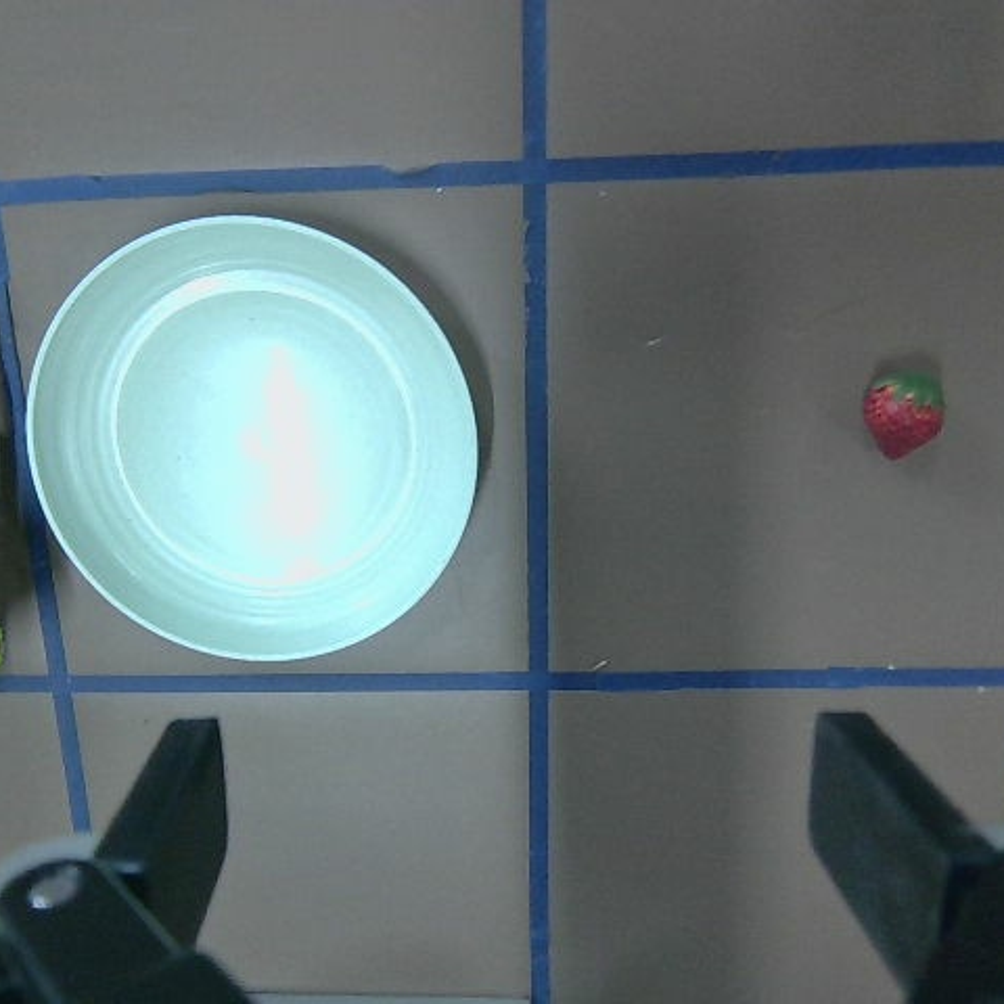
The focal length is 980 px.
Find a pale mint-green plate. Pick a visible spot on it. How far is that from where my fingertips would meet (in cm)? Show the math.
Where the fingertips would meet: at (515, 736), depth ≈ 15.9 cm
Pale mint-green plate: at (249, 429), depth ≈ 44.0 cm
Ahead = object depth - fingertip depth = 44.0 - 15.9 = 28.1 cm
Right of the fingertips ≈ -9.9 cm
Down from the fingertips ≈ -7.0 cm
Straight-line distance = √(ahead² + right² + down²) = √(28.1² + (-9.9)² + (-7.0)²) = 30.6 cm
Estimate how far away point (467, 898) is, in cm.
51.1
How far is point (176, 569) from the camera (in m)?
0.46
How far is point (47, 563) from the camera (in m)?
0.47
